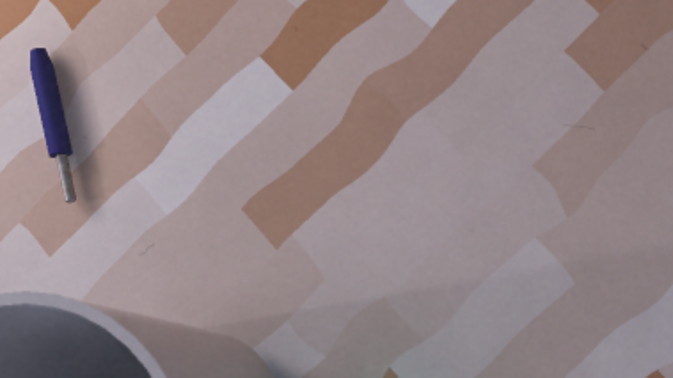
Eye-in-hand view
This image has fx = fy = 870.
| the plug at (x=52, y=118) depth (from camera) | 0.32 metres |
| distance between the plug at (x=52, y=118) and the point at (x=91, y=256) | 0.05 metres |
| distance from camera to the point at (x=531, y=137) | 0.28 metres |
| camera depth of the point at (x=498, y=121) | 0.29 metres |
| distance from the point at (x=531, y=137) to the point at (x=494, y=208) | 0.03 metres |
